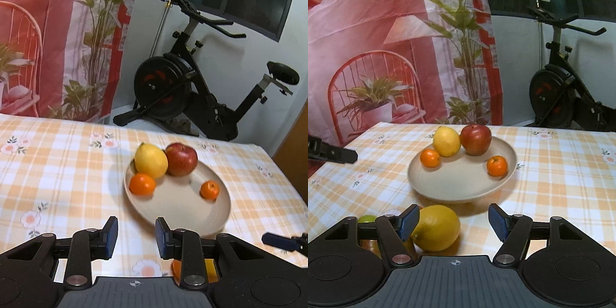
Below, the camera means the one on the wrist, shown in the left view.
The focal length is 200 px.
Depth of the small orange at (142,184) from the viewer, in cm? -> 30.8cm
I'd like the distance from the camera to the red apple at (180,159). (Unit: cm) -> 34.2cm
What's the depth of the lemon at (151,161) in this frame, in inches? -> 12.8in
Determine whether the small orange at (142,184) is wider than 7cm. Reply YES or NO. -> NO
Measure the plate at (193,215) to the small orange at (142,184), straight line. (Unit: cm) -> 10.1cm
